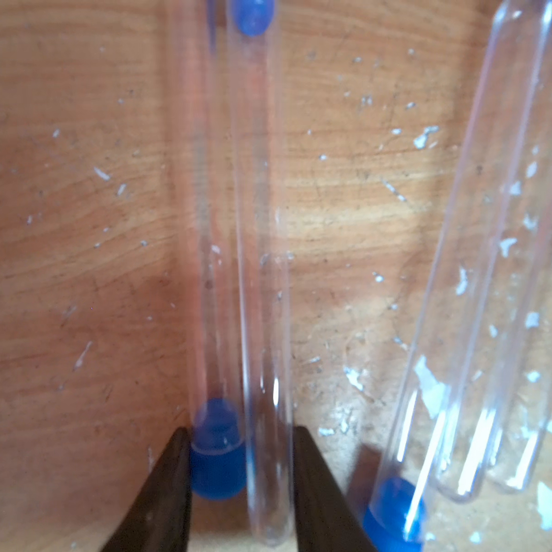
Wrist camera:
Q1. Align with the test tube @ (205,257): left or right?
A1. Should be left.

Q2. How far in the gripper's pointing direction does the test tube @ (205,257) lie beyond the fingertips?
A2. Still 1.0 inches.

